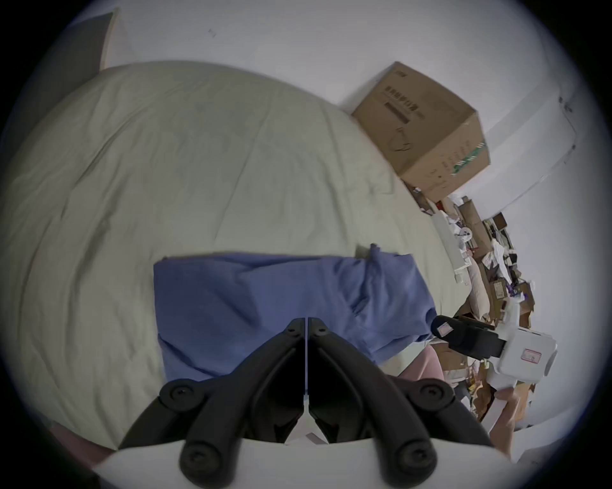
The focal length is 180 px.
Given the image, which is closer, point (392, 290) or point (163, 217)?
point (163, 217)

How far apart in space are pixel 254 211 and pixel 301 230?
0.242 ft

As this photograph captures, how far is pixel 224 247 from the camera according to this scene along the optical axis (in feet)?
0.649

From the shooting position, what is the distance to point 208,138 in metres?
0.269

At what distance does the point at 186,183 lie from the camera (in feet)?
0.681

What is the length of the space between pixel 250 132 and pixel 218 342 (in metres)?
0.389

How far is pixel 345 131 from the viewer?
0.662m

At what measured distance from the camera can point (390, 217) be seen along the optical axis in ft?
1.465

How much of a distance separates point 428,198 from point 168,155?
46.27 inches

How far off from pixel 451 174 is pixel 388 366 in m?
0.995

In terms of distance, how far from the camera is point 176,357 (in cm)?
11.9

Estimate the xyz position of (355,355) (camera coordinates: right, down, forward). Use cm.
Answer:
(2.1, 4.7, 6.7)

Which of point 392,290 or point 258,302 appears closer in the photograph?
point 258,302

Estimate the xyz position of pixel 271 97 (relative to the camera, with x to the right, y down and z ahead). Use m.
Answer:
(-0.128, -0.552, 0.519)

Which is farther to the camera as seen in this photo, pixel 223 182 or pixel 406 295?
pixel 406 295

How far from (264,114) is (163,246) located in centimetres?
45.0

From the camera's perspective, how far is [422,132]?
1.945ft

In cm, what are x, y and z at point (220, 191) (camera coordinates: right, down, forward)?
(-12.1, -7.6, 23.0)

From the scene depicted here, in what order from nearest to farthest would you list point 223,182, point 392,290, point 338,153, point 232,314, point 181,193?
point 232,314
point 181,193
point 223,182
point 392,290
point 338,153

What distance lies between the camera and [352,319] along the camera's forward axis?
0.227 metres

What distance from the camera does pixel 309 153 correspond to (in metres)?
0.400

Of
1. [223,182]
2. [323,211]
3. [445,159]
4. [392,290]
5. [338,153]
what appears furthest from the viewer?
[445,159]

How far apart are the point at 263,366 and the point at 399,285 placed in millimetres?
287
